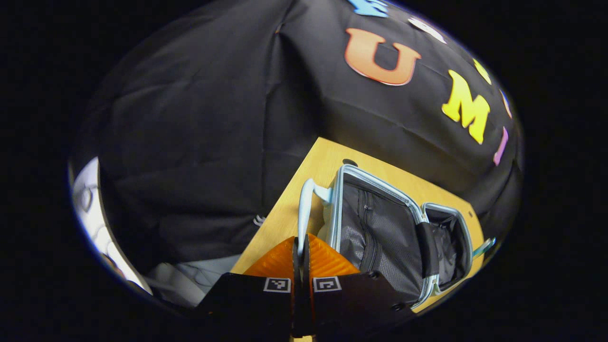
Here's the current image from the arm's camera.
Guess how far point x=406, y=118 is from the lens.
About 0.44 m.

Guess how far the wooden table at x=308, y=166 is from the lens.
About 0.39 m.

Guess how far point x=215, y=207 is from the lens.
About 0.62 m.

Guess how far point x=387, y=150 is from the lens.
About 0.54 m.

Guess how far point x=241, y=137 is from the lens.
About 0.55 m.

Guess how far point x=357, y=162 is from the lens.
About 0.50 m.

